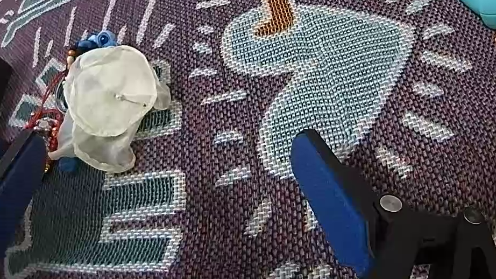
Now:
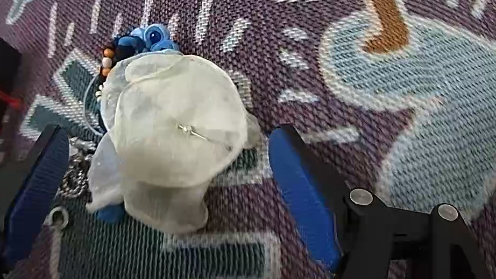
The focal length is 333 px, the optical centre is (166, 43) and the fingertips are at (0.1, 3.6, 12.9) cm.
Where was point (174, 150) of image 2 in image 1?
[109, 111]
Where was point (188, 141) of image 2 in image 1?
[119, 104]
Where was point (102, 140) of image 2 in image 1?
[65, 116]
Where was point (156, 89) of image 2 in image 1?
[99, 71]
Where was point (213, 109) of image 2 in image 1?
[136, 81]
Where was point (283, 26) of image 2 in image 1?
[197, 25]
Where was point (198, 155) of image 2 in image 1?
[125, 113]
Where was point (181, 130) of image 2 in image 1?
[114, 97]
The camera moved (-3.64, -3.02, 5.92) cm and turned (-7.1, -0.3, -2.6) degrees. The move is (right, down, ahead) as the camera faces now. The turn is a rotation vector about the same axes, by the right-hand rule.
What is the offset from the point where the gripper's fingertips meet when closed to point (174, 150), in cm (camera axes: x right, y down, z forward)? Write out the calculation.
Match in image 1: (109, 111)
Lens distortion: small
Without the rotation = (109, 111) rotated by (7.1, 0.3, 2.6) degrees = (110, 66)
Shift in y = 66 - 150 = -84 px
Pixels from centre = 66 - 43 = 23 px
Depth = (focal length * move down - pixels from centre * move ahead) / shift = (333 * (-3.02) - 23 * 5.92) / (-84) = (-1005.66 - 136.16) / (-84) = -1141.82 / (-84) = 13.6 cm
Right of the camera ~ 0.3 cm
Down from the camera ~ 4.6 cm
Offset = (right, down, depth) - fingertips = (0.3, 4.6, 13.6) - (0.1, 3.6, 12.9) = (0.2, 1.0, 0.7) cm
If I closed now, would that point be between the fingertips? maybe
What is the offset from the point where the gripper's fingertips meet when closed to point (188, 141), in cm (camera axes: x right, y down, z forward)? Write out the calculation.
Match in image 1: (119, 104)
Lens distortion: small
Without the rotation = (119, 104) rotated by (7.1, 0.3, 2.6) degrees = (120, 60)
Shift in y = 60 - 141 = -81 px
Pixels from centre = 60 - 43 = 17 px
Depth = (focal length * move down - pixels from centre * move ahead) / shift = (333 * (-3.02) - 17 * 5.92) / (-81) = (-1005.66 - 100.64) / (-81) = -1106.3 / (-81) = 13.7 cm
Right of the camera ~ 0.9 cm
Down from the camera ~ 4.2 cm
Offset = (right, down, depth) - fingertips = (0.9, 4.2, 13.7) - (0.1, 3.6, 12.9) = (0.8, 0.6, 0.8) cm
If I closed now, would that point be between the fingertips? maybe
